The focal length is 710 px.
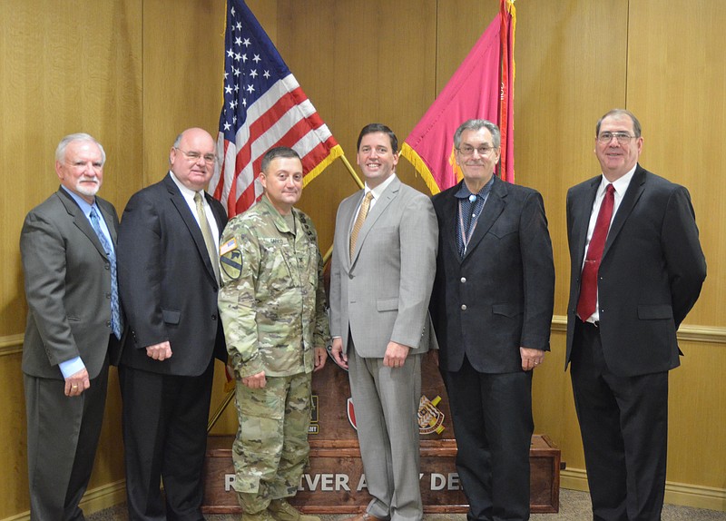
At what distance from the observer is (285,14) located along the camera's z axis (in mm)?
4371

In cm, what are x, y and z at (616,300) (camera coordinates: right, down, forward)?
(96, 15, 268)

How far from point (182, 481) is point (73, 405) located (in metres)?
0.67

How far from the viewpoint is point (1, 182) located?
2938mm

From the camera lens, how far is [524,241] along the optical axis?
2832 millimetres

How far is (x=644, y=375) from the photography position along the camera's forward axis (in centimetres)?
267

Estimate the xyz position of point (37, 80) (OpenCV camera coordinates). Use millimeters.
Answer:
(-1408, -780, 3066)

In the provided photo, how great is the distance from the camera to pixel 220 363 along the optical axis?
4.12 meters

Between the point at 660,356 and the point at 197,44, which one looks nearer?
the point at 660,356

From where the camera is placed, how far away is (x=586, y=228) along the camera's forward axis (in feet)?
9.34

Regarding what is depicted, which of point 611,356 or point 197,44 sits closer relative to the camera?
point 611,356

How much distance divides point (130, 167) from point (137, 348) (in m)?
1.07

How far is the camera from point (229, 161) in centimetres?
346

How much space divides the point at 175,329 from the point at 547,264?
5.04ft

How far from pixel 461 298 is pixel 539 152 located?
51.6 inches

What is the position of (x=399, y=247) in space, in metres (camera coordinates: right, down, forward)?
(0.15, -0.06, 2.98)

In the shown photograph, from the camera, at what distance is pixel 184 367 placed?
2949 mm

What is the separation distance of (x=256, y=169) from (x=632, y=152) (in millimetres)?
1744

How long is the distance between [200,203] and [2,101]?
89cm

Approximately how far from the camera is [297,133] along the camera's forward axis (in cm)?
351

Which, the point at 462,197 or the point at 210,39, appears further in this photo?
the point at 210,39
